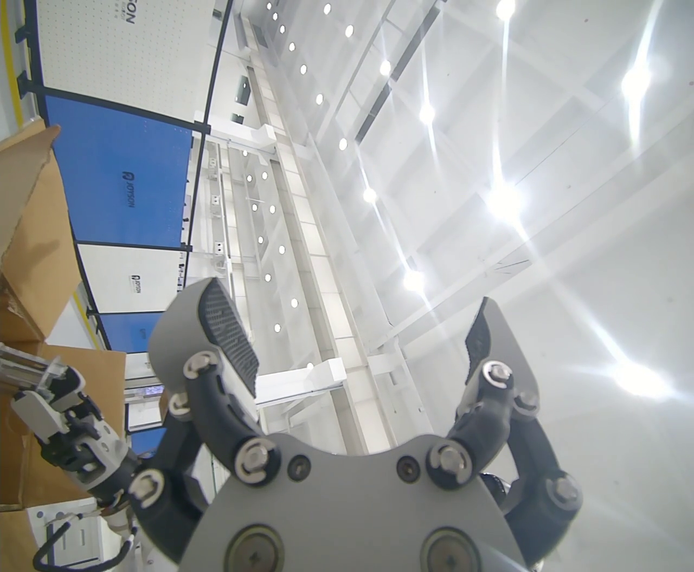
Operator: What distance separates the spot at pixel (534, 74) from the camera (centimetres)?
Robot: 295.6 cm.
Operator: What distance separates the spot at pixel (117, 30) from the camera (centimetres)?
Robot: 135.3 cm.
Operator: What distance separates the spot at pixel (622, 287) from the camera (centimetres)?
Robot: 251.2 cm.
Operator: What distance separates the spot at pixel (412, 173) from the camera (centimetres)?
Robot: 439.5 cm.
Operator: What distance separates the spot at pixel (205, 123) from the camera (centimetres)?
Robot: 194.6 cm.
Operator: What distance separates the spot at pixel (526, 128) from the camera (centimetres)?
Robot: 311.4 cm.
